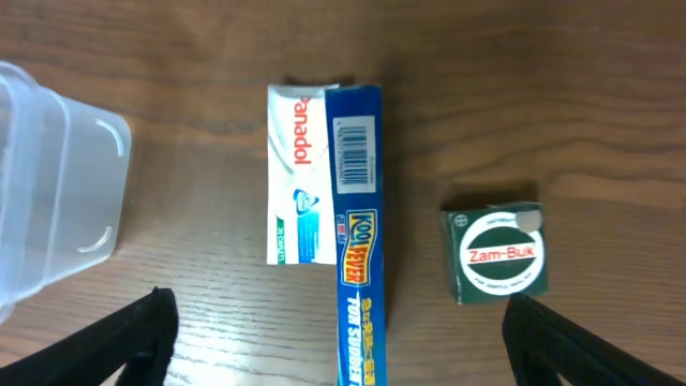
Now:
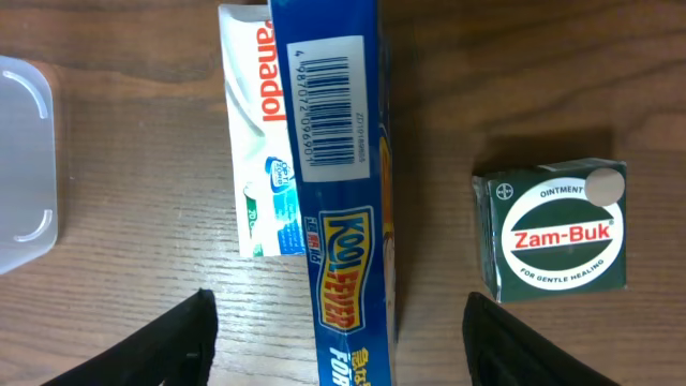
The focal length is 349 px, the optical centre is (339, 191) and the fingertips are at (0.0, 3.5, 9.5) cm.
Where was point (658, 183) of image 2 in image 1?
[569, 221]
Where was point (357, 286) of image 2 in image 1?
[367, 256]
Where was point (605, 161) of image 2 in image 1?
[529, 202]
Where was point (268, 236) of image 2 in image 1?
[291, 248]
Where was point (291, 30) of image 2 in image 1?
[335, 109]
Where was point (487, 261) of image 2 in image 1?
[450, 273]
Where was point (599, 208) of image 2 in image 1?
[526, 234]
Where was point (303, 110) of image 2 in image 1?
[340, 153]
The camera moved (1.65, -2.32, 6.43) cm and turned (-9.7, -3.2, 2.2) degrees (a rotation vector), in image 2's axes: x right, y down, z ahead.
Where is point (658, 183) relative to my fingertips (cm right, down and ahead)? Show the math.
Match in image 1: (569, 221)
Lens distortion: small
Corrected for the turn = (569, 221) rotated by (9.7, 3.2, -2.2) degrees = (598, 152)
Disparity in x = 598 - 658 = -60 px
Pixels from centre = 598 - 339 = 259 px
Depth = (focal length × move right - pixels from centre × move ahead) / disparity = (349 × 1.65 - 259 × 6.43) / (-60) = (575.85 - 1665.37) / (-60) = -1089.52 / (-60) = 18.2 cm
Right of the camera ≈ 16.8 cm
Down from the camera ≈ -0.4 cm
From the fingertips = (right, down, depth) - fingertips = (16.8, -0.4, 18.2) - (0.0, 3.5, 9.5) = (16.8, -3.9, 8.7) cm
Between the fingers? no
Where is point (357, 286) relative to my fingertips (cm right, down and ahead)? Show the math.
Match in image 1: (367, 256)
Lens distortion: small
Corrected for the turn = (367, 256) rotated by (9.7, 3.2, -2.2) degrees = (387, 195)
Disparity in y = 195 - 286 = -91 px
Pixels from centre = 195 - 191 = 4 px
Depth = (focal length × move down - pixels from centre × move ahead) / disparity = (349 × (-2.32) - 4 × 6.43) / (-91) = (-809.68 - 25.72) / (-91) = -835.4 / (-91) = 9.2 cm
Right of the camera = (x - centre x) × depth / focal length = (357 - 339) × 9.2 / 349 = 0.5 cm
Down from the camera = (y - centre y) × depth / focal length = (286 - 191) × 9.2 / 349 = 2.5 cm
From the fingertips = (right, down, depth) - fingertips = (0.5, 2.5, 9.2) - (0.0, 3.5, 9.5) = (0.5, -1.0, -0.3) cm
Between the fingers? maybe
